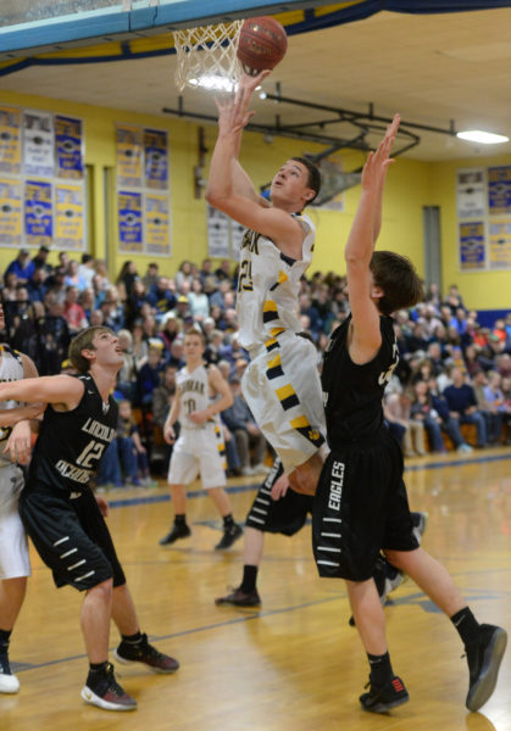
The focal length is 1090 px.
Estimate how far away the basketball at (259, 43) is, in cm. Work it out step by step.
Opposite edges: (254, 17), (254, 76)
Physical span ≈ 25.5 cm
Span in the image = 76 - 17 = 59 px
Depth = focal length * physical span / span in the image = 1090 * 25.5 / 59 = 471.1 cm
